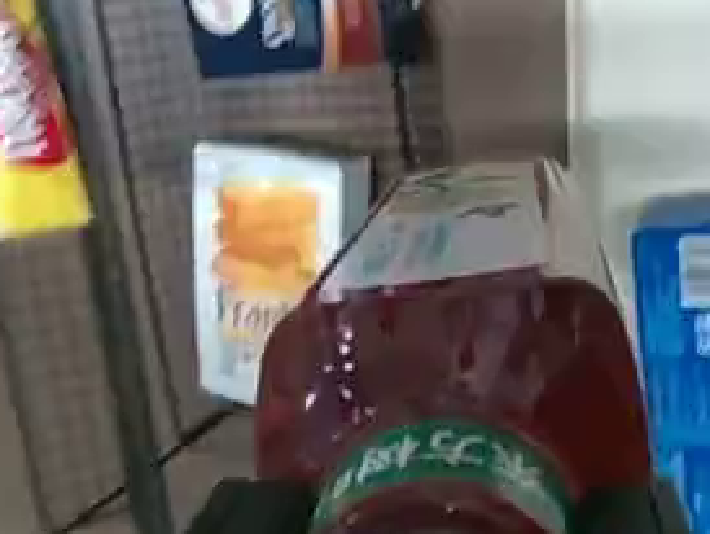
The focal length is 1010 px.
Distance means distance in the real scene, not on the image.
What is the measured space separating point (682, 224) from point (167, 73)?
34.4 cm

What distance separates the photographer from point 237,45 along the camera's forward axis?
549 millimetres

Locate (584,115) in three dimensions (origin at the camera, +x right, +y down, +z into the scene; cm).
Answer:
(12.3, -8.1, 52.4)

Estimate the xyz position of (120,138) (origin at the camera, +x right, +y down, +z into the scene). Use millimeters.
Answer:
(-149, -84, 675)

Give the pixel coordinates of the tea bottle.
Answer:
[454, 405]

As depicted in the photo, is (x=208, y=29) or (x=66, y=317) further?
(x=66, y=317)

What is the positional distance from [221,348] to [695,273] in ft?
0.974

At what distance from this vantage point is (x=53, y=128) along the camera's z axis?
427mm

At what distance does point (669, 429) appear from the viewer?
19.40 inches

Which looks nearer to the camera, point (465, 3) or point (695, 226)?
point (695, 226)

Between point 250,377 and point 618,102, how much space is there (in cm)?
27.5

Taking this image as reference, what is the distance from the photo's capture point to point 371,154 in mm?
594

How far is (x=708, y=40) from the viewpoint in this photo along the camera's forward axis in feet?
1.576

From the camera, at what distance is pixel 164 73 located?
646 mm

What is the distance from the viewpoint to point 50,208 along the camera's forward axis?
1.425ft

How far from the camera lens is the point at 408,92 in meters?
0.572

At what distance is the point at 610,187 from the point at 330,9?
175mm

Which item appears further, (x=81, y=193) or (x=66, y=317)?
(x=66, y=317)
